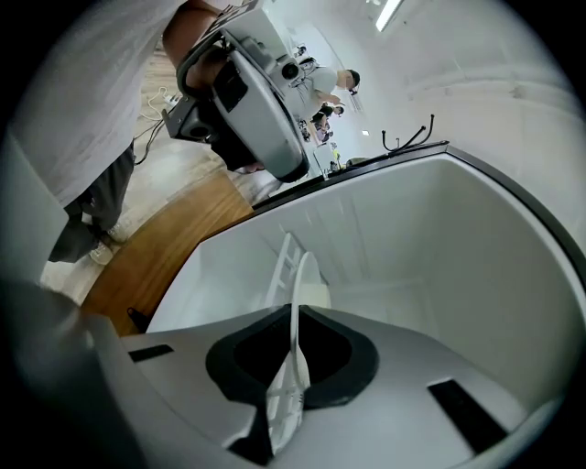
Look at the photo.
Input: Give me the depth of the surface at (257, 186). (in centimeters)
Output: Approximately 204.8 cm
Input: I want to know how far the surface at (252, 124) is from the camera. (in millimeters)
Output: Approximately 74 mm
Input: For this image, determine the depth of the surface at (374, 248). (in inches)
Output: Approximately 7.2 in
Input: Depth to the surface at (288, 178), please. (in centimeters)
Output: Approximately 9.4 cm
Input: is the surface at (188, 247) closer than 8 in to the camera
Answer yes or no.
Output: No
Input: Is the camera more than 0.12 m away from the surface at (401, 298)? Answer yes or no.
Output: Yes
